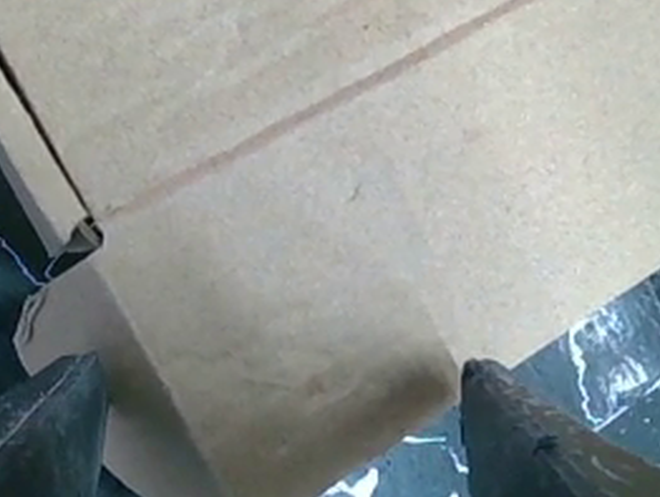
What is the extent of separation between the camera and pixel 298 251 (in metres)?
0.15

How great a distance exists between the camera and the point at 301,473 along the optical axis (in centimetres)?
14.6

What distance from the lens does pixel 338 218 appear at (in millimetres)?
149

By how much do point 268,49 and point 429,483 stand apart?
0.10 m

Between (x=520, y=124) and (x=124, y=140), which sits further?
(x=520, y=124)

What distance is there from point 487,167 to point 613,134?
0.02 metres

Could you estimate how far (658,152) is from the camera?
0.17 meters

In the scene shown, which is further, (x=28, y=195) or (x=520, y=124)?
(x=520, y=124)

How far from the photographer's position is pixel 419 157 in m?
0.15

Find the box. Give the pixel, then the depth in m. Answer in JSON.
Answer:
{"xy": [265, 372], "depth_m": 0.144}

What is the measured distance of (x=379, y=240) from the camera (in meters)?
0.15

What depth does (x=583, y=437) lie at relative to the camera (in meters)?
0.11

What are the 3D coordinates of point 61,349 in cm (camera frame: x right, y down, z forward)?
(-4.2, 1.6, 15.4)

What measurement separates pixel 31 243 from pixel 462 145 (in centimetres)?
8.4

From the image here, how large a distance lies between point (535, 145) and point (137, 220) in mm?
65

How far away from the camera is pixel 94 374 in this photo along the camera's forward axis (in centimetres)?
14.2

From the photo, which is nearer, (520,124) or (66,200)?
(66,200)

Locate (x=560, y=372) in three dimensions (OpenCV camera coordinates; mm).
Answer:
(51, 27, 219)
